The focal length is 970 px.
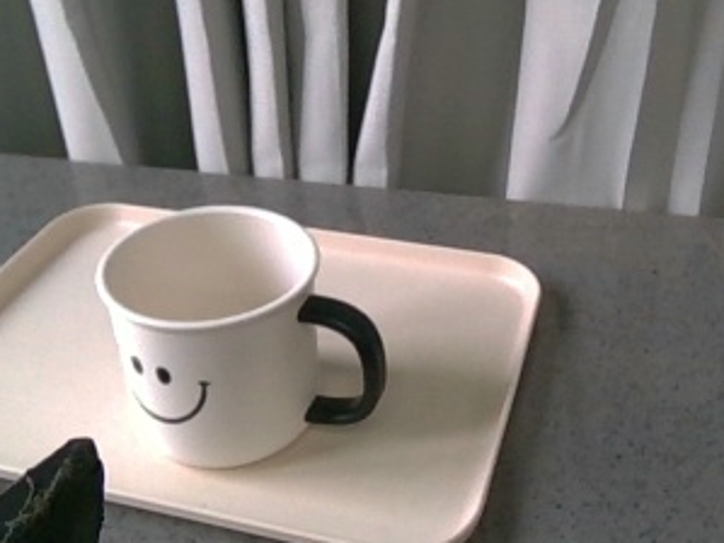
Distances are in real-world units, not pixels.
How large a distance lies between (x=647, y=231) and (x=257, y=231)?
271 mm

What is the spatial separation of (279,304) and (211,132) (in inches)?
11.99

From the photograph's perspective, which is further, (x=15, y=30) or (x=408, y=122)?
(x=15, y=30)

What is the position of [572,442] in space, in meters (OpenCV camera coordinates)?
(0.098, 0.079, 0.443)

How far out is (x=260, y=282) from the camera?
0.462 meters

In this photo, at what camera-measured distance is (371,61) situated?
61.8cm

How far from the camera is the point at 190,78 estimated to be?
2.141 ft

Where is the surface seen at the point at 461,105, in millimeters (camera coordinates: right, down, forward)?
(66, -110, 636)

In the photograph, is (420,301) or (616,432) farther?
(420,301)

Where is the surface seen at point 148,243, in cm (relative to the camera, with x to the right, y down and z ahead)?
(-9.8, -1.3, 45.5)

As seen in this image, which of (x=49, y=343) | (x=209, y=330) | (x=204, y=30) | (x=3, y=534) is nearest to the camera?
(x=3, y=534)

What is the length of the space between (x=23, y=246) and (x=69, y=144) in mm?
126

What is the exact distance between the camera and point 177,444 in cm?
42.8

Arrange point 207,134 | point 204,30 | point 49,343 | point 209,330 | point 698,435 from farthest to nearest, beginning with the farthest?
1. point 207,134
2. point 204,30
3. point 49,343
4. point 698,435
5. point 209,330

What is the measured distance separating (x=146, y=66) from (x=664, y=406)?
1.395 ft

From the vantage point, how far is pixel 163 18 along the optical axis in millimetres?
662

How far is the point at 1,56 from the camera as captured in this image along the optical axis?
70.9 cm

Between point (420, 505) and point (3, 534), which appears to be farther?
point (420, 505)

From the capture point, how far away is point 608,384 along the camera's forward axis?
0.477m

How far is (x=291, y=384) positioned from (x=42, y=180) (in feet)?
1.147

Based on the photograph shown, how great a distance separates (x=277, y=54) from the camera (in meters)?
0.619

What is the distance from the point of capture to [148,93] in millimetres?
693

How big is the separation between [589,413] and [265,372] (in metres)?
0.160
